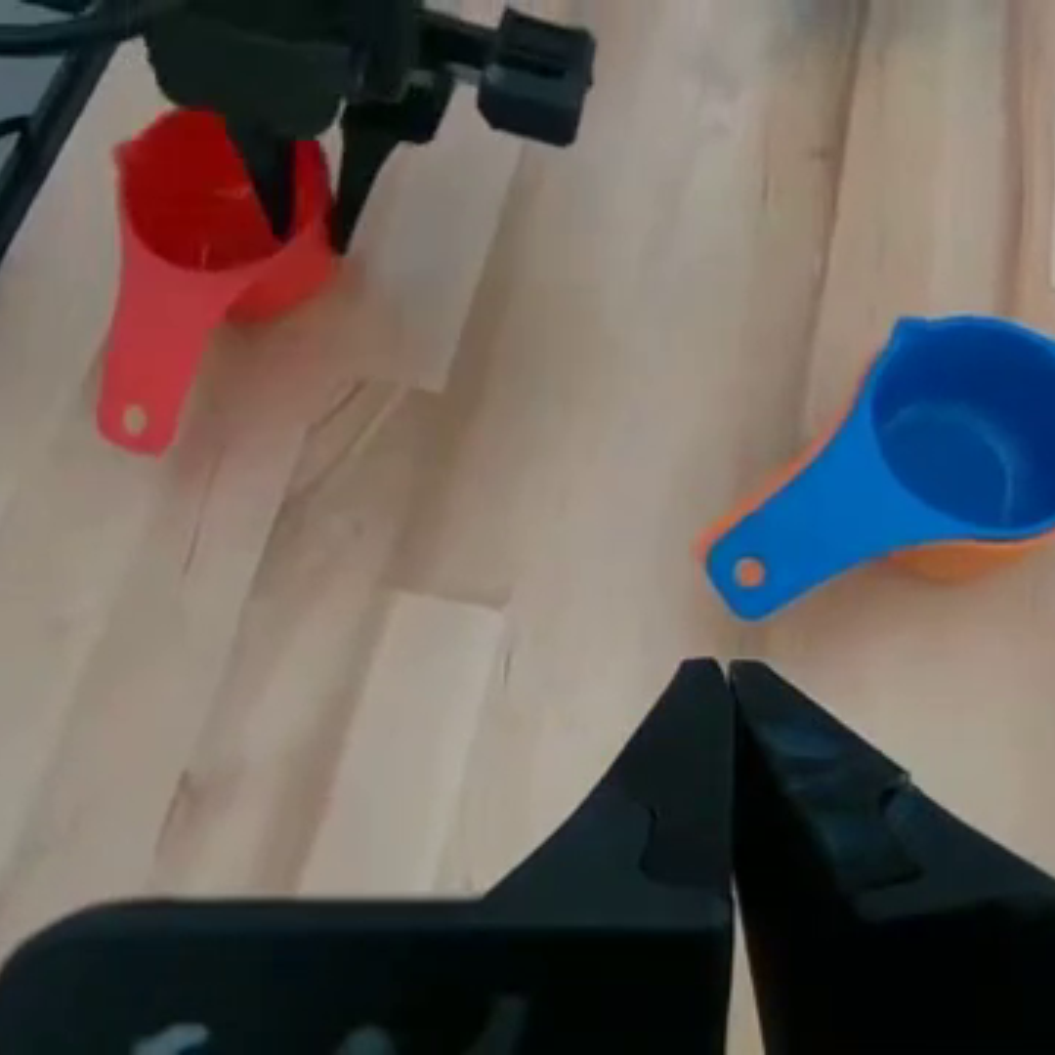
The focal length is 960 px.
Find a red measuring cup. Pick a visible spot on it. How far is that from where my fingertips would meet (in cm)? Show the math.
Where the fingertips would meet: pixel (729, 696), depth ≈ 10.9 cm
Red measuring cup: pixel (247, 274), depth ≈ 34.0 cm
Ahead = object depth − fingertip depth = 34.0 − 10.9 = 23.1 cm
Right of the fingertips ≈ -15.0 cm
Down from the fingertips ≈ -11.1 cm
Total distance = √(ahead² + right² + down²) = √(23.1² + (-15.0)² + (-11.1)²) = 29.7 cm
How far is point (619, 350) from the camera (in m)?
0.380
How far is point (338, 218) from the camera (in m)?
0.355
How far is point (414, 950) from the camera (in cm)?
3.5
